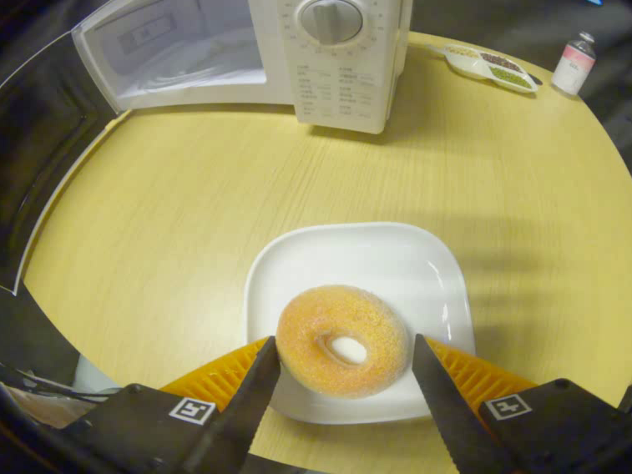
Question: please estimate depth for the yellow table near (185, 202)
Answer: Somewhere near 9 in.

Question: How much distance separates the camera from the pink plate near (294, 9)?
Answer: I can't answer that: there isn't a pink plate in the photo.

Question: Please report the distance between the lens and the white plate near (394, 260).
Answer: 7 in or so.

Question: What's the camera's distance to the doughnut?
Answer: 6 in, roughly.

